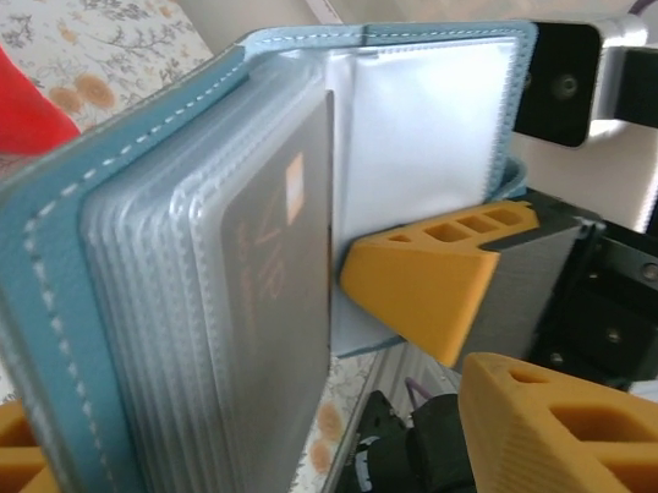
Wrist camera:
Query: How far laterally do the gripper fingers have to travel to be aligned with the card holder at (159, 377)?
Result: 1.8 centimetres to the left
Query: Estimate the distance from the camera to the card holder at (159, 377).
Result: 5.4 centimetres
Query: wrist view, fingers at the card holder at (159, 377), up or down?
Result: up
